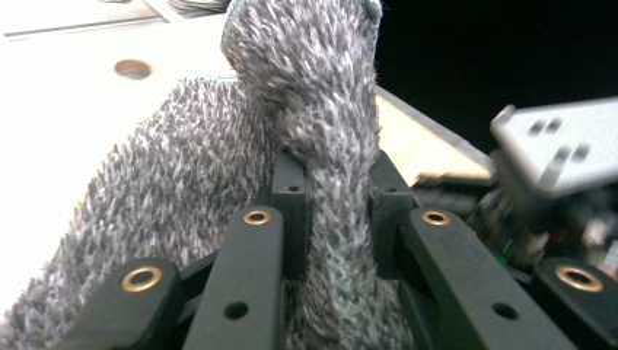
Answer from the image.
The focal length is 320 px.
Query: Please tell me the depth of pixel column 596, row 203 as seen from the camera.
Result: 13.3 centimetres
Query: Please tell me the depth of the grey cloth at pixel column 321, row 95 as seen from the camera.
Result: 9.2 centimetres
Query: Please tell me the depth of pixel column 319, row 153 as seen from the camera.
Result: 9.0 centimetres
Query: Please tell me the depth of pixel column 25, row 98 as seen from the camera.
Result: 30.5 centimetres
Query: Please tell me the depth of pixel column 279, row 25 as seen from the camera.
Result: 9.2 centimetres
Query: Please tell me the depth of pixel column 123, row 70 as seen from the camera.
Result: 36.5 centimetres
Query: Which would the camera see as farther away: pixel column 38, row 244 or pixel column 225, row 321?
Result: Pixel column 38, row 244
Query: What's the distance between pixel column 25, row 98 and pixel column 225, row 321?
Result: 38.0 centimetres
